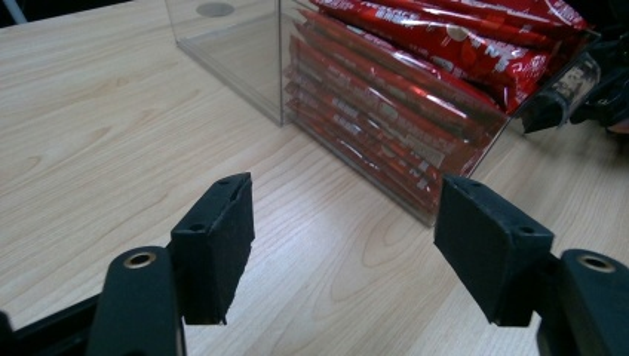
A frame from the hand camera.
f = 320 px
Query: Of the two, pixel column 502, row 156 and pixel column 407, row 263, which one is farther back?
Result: pixel column 502, row 156
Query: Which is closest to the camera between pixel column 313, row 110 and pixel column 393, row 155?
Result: pixel column 393, row 155
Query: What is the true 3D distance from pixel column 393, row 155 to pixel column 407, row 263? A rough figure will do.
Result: 69 mm
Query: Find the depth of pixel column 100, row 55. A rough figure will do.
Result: 331 mm
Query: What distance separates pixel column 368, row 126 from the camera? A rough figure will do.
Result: 212 mm
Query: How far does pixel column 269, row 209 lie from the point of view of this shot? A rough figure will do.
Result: 220 mm
